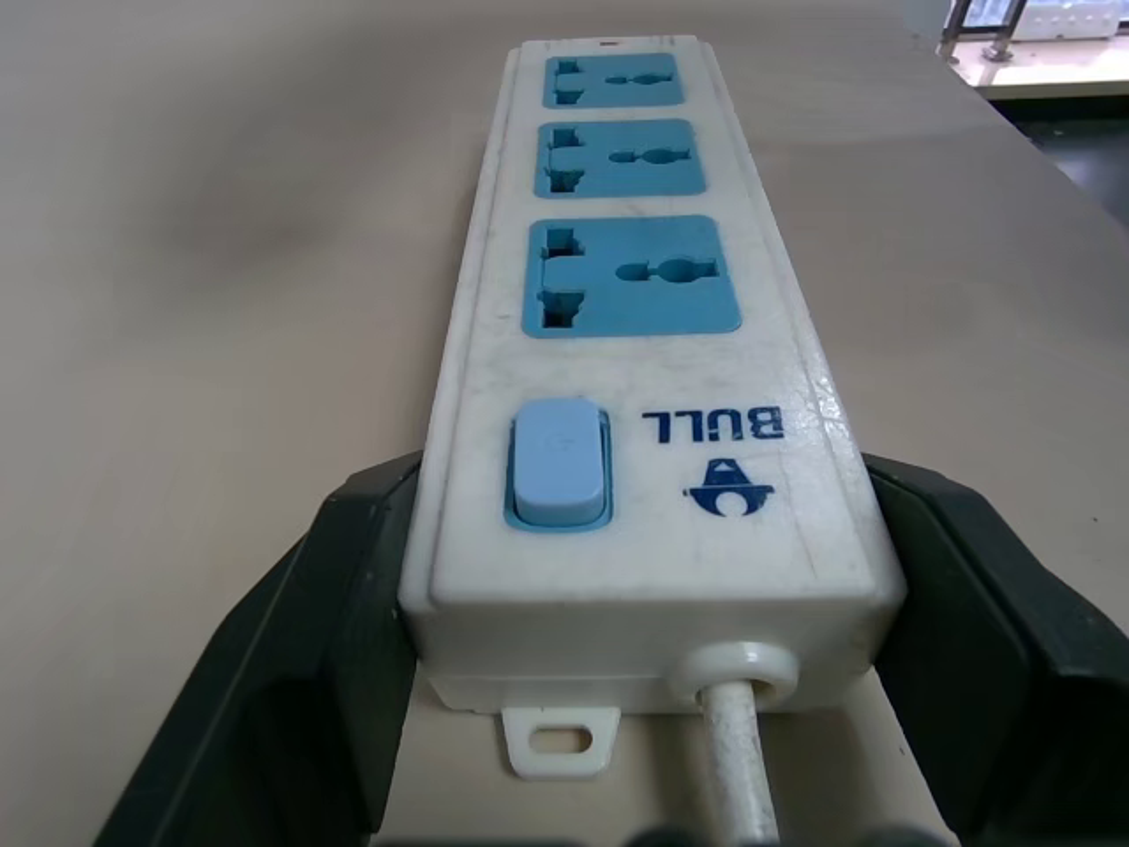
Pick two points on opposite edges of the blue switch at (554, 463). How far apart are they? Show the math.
Physical size ≈ 1.1 cm
Endpoints: (512, 463), (604, 463)
Size in pixels = 604 − 512 = 92 px
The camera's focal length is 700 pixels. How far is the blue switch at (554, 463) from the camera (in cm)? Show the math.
Distance from the camera = focal length × physical size / size in pixels = 700 × 1.1 / 92 = 8.4 cm
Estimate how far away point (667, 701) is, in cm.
9.1
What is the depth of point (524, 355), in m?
0.101
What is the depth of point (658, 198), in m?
0.129
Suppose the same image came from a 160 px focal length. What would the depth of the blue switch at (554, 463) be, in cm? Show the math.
Distance from the camera = focal length × physical size / size in pixels = 160 × 1.1 / 92 = 1.9 cm
